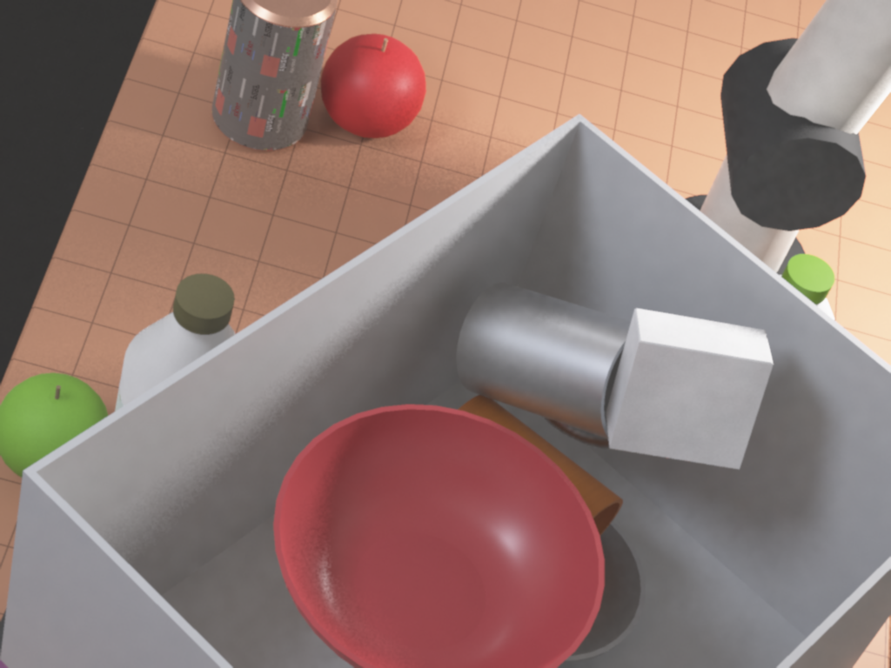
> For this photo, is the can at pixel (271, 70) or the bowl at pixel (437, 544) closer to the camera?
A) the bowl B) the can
A) the bowl
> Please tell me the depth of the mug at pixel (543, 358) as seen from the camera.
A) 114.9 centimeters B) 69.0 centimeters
A) 114.9 centimeters
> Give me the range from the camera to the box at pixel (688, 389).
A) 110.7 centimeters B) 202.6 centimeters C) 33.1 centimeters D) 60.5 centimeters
A) 110.7 centimeters
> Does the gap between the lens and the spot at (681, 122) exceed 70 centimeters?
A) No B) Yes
B) Yes
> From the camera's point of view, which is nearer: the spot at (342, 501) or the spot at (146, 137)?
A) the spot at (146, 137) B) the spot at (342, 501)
B) the spot at (342, 501)
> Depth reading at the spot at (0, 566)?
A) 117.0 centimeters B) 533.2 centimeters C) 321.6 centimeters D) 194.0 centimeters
A) 117.0 centimeters
